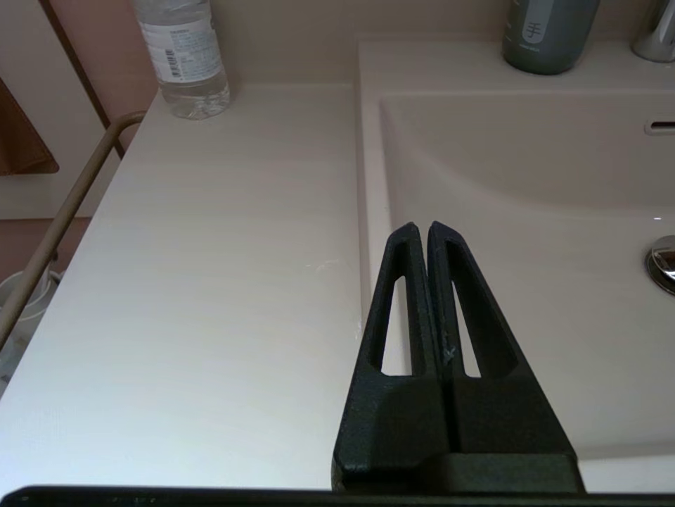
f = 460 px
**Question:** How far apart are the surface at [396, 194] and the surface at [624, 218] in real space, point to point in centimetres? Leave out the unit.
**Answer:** 25.8

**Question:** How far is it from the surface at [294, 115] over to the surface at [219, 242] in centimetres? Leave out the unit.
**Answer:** 18.6

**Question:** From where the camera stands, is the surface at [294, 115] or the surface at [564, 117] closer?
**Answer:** surface at [564, 117]

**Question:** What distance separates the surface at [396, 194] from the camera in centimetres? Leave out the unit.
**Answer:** 36.8

